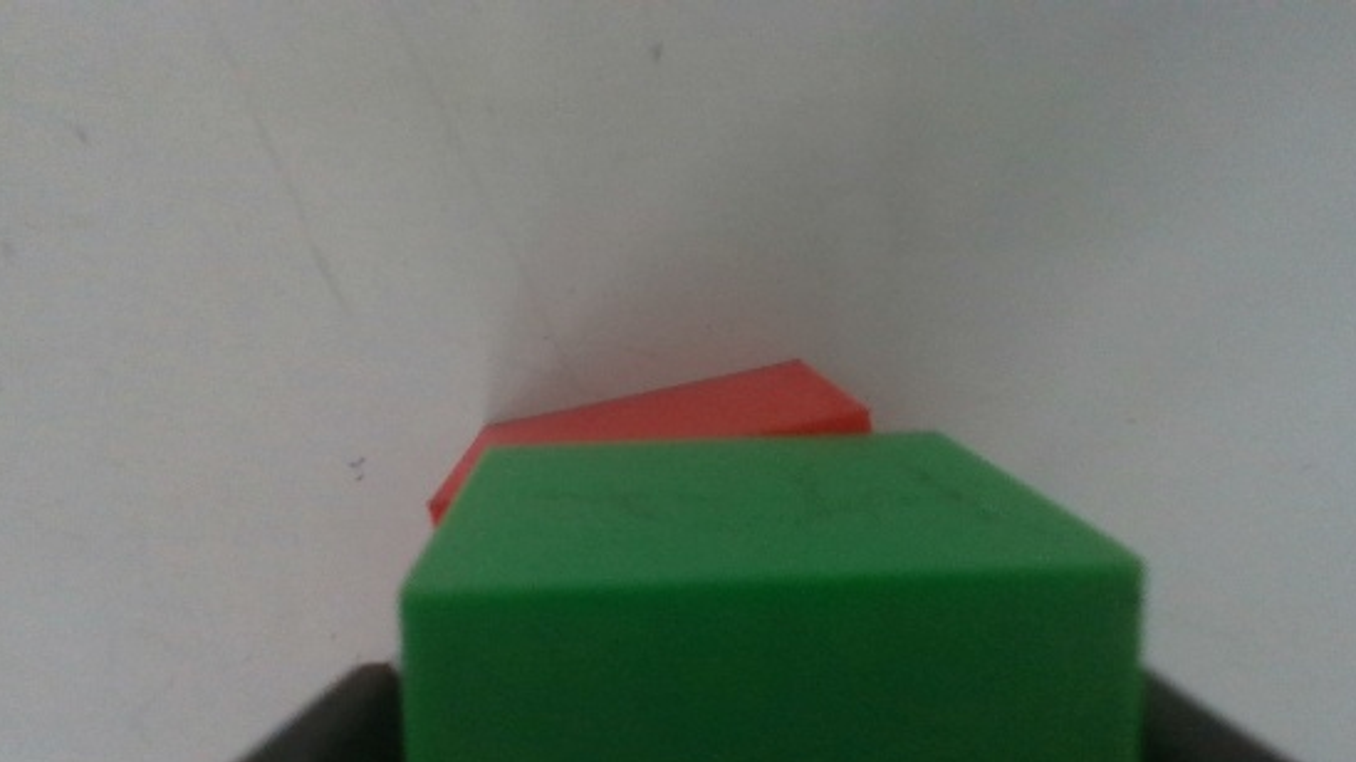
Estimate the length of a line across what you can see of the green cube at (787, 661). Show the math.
Actual span: about 6.3 cm
Endpoints: (402, 661), (1137, 661)
Apparent span = 1137 - 402 = 735 px
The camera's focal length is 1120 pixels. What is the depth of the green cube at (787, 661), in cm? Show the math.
Depth = focal length * actual span / apparent span = 1120 * 6.3 / 735 = 9.6 cm
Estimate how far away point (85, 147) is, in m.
0.16
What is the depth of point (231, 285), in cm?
16.5
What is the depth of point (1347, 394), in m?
0.18
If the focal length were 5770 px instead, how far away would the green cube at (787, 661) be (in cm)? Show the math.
Depth = focal length * actual span / apparent span = 5770 * 6.3 / 735 = 49.5 cm
